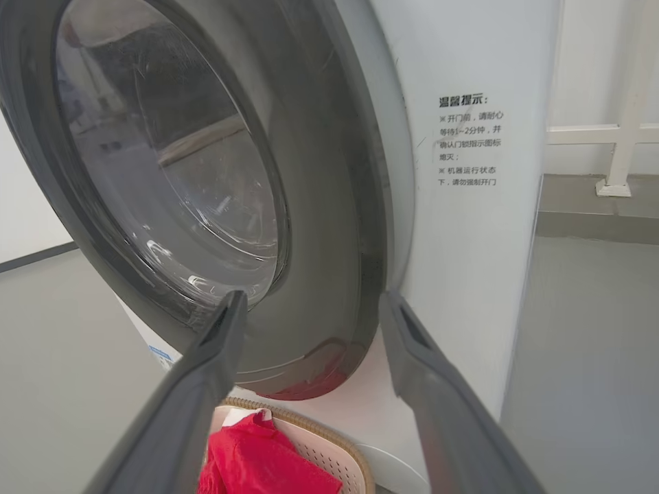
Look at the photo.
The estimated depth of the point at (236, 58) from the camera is 14.5 cm.
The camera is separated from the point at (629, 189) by 80.0 cm.
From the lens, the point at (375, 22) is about 15.6 cm away.
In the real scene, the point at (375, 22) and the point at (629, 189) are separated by 92.6 cm, point to point.
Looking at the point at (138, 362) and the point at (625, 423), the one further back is the point at (138, 362).
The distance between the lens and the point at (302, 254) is 20.0 cm.
